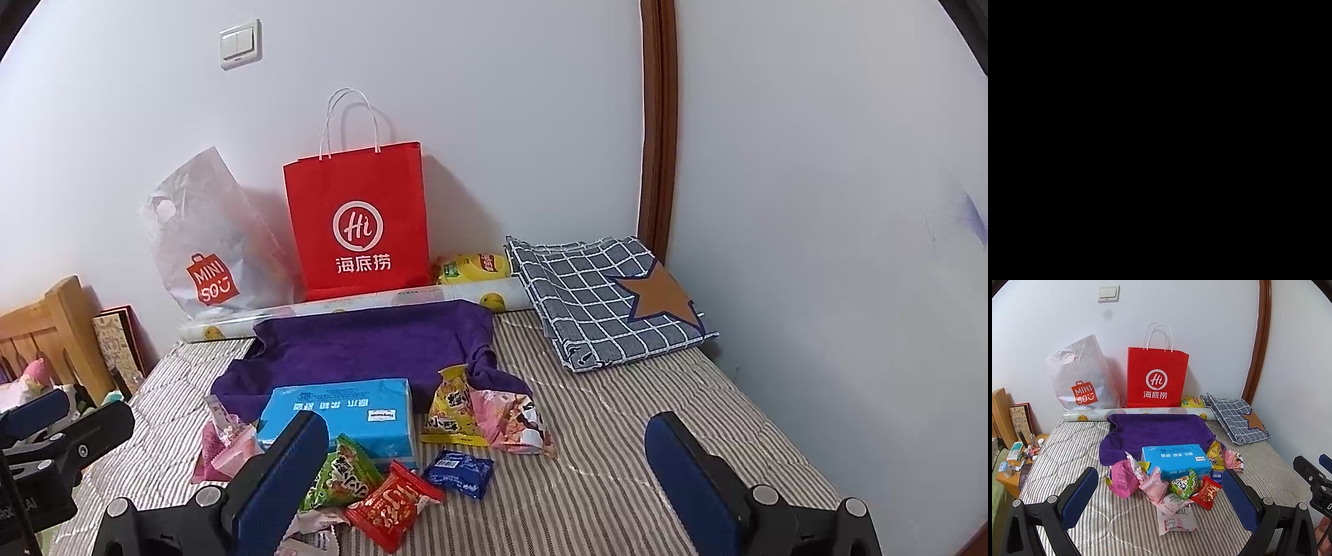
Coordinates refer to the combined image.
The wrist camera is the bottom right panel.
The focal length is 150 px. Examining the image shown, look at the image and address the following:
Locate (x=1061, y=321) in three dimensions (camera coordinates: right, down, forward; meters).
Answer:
(-0.436, -0.438, 0.421)

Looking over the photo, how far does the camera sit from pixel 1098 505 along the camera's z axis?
0.801 ft

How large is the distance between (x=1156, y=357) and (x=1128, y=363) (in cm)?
10.9

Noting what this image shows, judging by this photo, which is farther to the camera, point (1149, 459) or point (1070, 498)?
point (1149, 459)

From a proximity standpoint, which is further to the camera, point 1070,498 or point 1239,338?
point 1239,338

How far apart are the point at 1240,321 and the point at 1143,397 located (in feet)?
2.17

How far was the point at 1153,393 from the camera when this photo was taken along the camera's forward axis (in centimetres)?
59.3

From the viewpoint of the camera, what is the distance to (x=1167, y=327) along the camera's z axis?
0.56m

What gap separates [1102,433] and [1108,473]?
18.2 centimetres

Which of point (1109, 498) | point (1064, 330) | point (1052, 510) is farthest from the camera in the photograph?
point (1064, 330)

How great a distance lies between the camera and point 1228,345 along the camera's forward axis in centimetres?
64.5

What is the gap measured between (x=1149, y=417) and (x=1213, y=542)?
0.46m

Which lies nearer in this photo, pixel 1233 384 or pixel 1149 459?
pixel 1149 459

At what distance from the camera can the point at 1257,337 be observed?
2.012ft

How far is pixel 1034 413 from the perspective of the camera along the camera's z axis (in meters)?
0.60

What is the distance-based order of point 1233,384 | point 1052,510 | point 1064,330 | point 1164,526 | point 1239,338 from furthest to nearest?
point 1233,384, point 1239,338, point 1064,330, point 1164,526, point 1052,510

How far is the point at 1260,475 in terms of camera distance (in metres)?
0.36

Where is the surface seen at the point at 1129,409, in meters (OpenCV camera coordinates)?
(-0.124, -0.033, 0.546)

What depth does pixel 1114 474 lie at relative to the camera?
272mm

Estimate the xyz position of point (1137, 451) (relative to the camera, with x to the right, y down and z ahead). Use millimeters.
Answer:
(-65, 86, 367)

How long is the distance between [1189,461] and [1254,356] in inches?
29.61

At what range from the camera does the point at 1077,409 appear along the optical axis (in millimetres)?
509

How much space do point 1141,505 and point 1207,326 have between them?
0.74 metres
